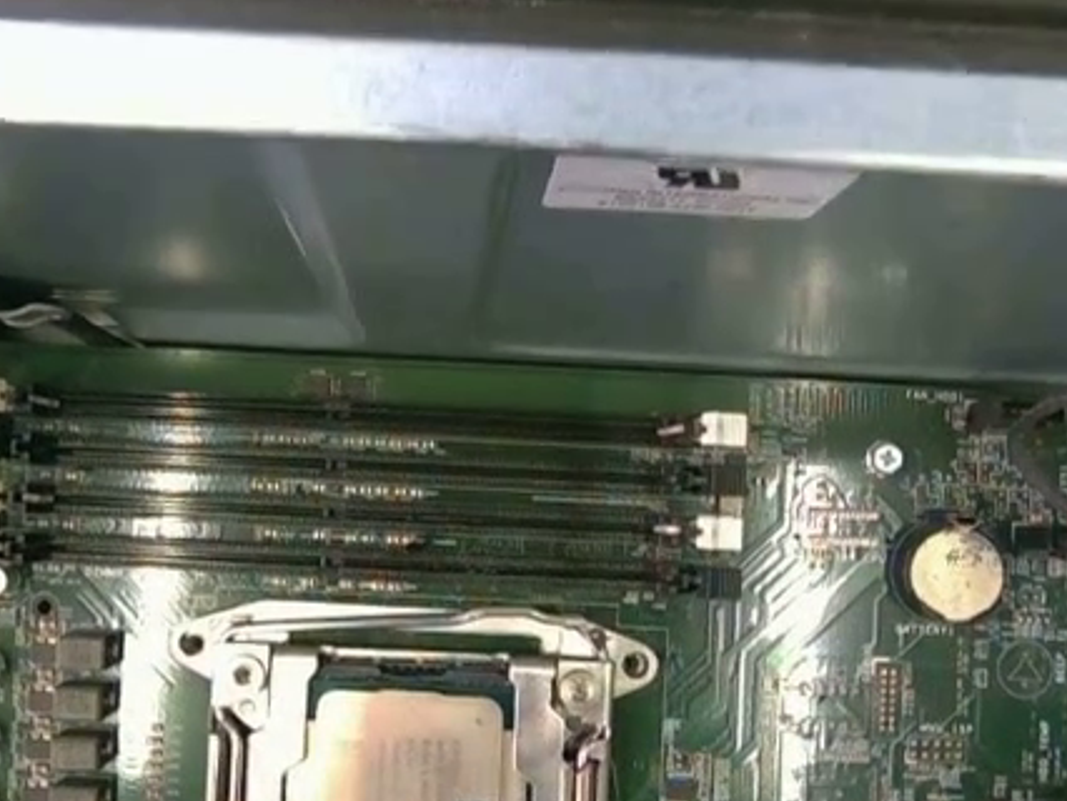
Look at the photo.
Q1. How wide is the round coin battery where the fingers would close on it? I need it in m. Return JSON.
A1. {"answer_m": 0.024}

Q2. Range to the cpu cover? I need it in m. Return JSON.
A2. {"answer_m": 0.205}

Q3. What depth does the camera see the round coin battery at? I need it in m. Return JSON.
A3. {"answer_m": 0.208}

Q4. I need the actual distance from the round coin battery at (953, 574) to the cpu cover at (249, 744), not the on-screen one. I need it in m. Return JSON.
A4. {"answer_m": 0.151}

